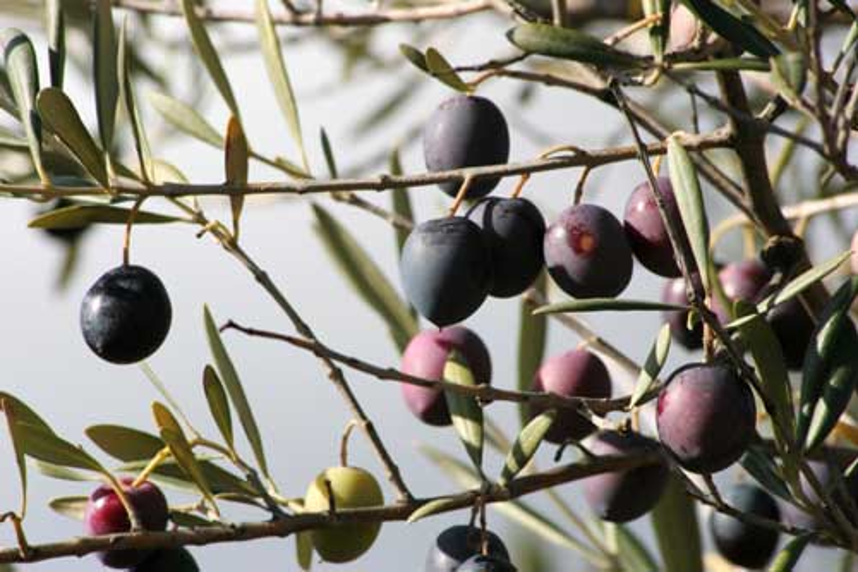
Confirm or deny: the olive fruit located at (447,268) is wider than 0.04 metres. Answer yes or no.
No
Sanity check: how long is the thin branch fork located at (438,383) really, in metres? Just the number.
0.084
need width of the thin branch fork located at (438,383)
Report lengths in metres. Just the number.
0.002
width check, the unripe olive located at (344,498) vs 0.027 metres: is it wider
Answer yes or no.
No
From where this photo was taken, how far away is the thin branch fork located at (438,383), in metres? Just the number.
0.482
